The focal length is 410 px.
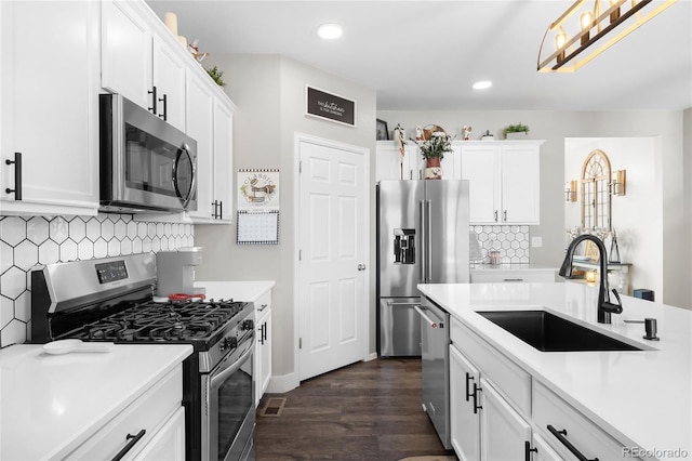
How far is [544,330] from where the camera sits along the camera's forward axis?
2.06 meters

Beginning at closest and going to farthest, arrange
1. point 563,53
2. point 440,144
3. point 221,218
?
point 563,53, point 221,218, point 440,144

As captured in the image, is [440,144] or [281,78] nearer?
[281,78]

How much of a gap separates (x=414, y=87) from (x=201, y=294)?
295 centimetres

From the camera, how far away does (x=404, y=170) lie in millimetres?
4637

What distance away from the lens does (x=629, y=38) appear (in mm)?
3133

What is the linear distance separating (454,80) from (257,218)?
7.58 ft

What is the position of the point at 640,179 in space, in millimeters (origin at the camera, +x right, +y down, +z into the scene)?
(4034, -703, 5680)

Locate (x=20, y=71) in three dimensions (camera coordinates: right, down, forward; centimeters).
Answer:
(-89, -43, 114)

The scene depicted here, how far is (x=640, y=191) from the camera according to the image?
5.64 m

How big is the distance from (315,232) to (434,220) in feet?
4.27

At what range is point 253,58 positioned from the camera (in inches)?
131

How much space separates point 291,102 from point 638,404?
121 inches

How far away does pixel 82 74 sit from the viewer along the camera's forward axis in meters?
1.41

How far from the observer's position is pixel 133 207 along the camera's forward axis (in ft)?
5.88

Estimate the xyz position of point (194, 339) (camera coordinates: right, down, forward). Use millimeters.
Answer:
(-538, 385, 1470)

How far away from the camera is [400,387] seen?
3.35m

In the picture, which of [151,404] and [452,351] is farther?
[452,351]

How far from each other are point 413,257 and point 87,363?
3283 mm

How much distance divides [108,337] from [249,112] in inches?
88.7

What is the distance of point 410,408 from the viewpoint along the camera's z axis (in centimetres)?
296

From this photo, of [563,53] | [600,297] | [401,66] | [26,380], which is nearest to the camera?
[26,380]

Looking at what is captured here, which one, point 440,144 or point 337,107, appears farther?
point 440,144
